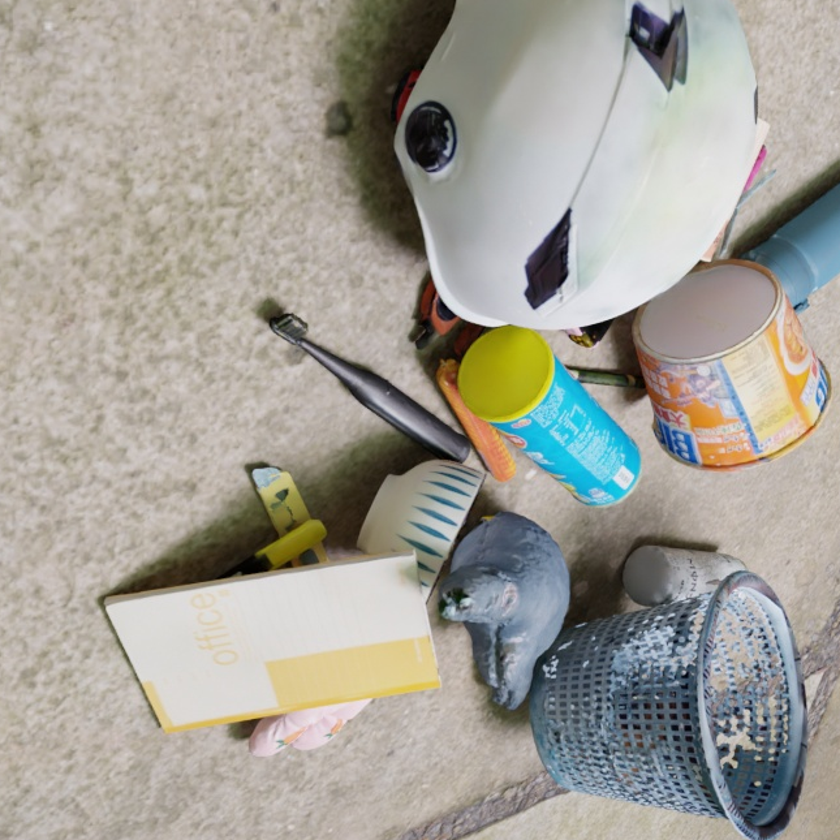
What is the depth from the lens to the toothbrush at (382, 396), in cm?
82.4
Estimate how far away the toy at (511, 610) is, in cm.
94.3
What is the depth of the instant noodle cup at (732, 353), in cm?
96.0
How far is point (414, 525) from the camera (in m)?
0.836
